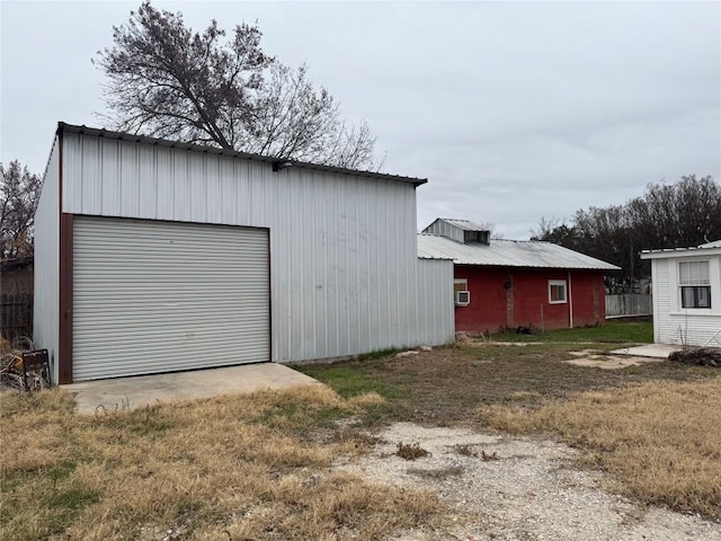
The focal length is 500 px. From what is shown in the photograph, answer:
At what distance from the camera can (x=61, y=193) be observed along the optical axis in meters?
8.38

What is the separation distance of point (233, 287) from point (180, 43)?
12.7 metres

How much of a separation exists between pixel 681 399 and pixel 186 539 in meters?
6.72

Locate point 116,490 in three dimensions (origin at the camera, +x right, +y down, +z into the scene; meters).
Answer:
(-1.87, 1.69, 3.86)

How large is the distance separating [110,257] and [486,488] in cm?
761

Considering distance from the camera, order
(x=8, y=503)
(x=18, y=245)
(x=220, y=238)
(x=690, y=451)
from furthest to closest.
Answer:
(x=18, y=245) → (x=220, y=238) → (x=690, y=451) → (x=8, y=503)

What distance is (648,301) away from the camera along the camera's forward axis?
30938mm

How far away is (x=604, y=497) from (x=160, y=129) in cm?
1869

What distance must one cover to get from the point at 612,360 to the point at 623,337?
24.0 feet

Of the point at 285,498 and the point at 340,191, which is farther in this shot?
the point at 340,191

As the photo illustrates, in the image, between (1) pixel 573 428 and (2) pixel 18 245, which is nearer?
(1) pixel 573 428

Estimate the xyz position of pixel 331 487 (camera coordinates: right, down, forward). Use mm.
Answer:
(-227, 1714, 3973)

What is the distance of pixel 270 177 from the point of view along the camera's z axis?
35.5 ft

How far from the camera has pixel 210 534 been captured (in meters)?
3.14

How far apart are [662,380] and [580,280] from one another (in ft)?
51.8

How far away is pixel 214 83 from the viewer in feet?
62.7

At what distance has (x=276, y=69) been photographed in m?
20.5

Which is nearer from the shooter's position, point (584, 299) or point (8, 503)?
point (8, 503)

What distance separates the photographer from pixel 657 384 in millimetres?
8172

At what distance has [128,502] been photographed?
11.8 feet

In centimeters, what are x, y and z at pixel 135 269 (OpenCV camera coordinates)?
(-411, -1, 919)

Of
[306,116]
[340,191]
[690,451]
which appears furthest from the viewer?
[306,116]

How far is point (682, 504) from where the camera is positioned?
3586mm
